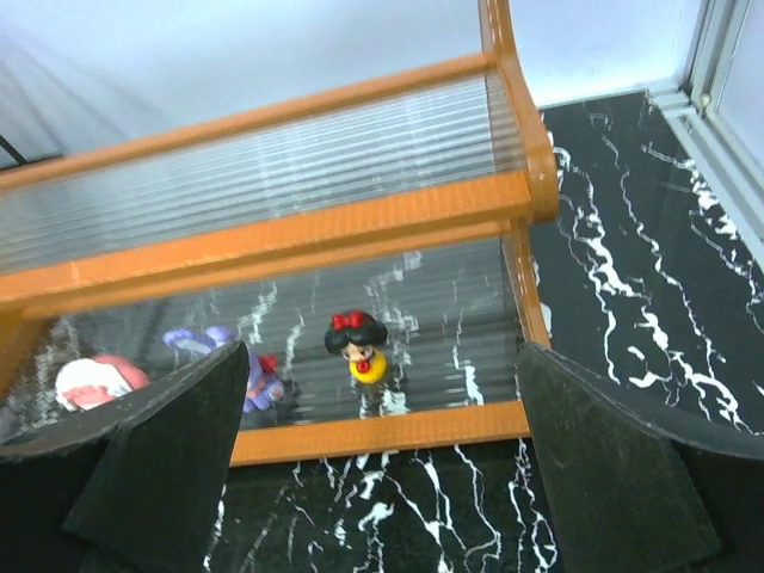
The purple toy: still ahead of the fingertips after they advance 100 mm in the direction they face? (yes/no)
no

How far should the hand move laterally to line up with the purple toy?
left 81 mm

